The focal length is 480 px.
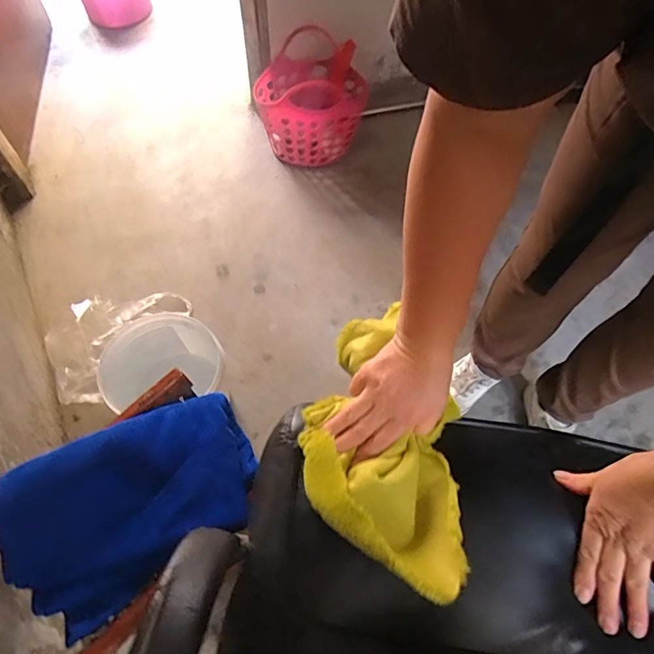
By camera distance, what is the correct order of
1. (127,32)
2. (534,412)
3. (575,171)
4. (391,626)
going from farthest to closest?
1. (127,32)
2. (534,412)
3. (575,171)
4. (391,626)

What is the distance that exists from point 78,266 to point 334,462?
0.98 m

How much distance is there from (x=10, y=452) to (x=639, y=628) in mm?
841

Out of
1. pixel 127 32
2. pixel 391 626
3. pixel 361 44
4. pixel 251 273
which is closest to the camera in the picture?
pixel 391 626

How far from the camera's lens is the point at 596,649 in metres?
0.42

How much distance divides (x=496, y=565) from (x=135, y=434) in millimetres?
446

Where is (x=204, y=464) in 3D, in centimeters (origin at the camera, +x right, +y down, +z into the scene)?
(-15.9, 17.8, 60.5)

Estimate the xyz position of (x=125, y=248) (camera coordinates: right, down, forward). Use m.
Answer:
(-0.507, -0.196, 1.205)

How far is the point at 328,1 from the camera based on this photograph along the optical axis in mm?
1313

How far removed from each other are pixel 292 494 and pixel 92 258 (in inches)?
37.75

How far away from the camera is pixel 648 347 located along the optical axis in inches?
28.30

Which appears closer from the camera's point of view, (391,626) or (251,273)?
(391,626)

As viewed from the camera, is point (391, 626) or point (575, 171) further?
point (575, 171)

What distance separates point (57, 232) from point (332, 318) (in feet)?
2.43

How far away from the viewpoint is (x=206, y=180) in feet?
4.48

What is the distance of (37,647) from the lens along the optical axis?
1.954ft

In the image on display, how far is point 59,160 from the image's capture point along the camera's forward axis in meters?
1.40

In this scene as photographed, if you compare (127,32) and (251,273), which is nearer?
(251,273)

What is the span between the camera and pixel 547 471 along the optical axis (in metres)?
0.50

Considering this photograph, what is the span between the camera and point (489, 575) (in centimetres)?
44.6

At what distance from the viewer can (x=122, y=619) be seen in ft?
1.77

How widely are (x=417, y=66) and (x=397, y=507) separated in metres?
0.34

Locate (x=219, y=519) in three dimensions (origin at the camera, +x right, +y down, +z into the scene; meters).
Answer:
(-0.133, 0.238, 0.576)
